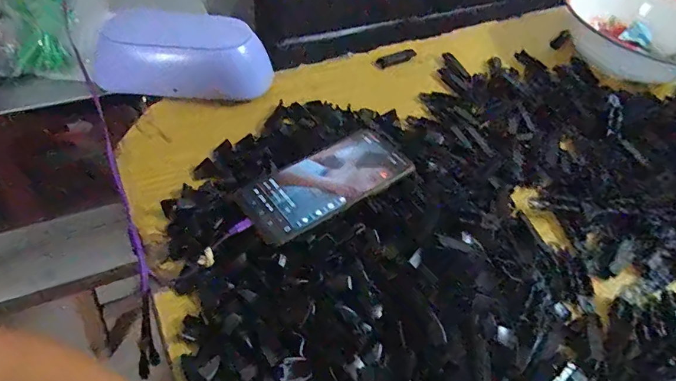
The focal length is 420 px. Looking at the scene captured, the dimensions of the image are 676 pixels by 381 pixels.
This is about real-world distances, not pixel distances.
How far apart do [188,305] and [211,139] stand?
0.639ft

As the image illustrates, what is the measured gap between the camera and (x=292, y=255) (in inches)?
14.20

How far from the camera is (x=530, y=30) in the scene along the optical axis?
27.67 inches

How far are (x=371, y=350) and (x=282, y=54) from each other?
32.86 inches

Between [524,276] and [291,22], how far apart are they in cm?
81.3

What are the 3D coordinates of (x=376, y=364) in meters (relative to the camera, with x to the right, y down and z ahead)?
(0.028, 0.128, 0.316)

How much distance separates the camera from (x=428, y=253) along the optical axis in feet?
1.206

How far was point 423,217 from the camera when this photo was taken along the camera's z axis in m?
0.389

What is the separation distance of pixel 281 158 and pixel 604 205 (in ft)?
1.143

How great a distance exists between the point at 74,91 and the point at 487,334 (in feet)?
1.700

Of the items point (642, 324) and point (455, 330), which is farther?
point (642, 324)

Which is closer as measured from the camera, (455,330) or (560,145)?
(455,330)

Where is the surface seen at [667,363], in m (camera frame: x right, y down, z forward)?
(0.272, 0.143, 0.363)

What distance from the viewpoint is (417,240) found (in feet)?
1.226

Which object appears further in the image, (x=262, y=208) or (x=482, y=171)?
(x=482, y=171)

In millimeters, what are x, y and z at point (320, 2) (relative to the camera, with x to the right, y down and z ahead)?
(-42, -434, 972)

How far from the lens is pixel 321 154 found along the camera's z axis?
0.432m

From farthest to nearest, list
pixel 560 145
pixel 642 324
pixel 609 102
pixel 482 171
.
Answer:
pixel 609 102, pixel 560 145, pixel 482 171, pixel 642 324

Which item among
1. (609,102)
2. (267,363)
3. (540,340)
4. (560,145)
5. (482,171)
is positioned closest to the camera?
(267,363)

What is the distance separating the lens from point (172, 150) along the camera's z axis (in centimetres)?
45.7

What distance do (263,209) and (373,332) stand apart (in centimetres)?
14.1

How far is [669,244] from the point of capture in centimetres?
44.0

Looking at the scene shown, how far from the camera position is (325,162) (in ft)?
1.387
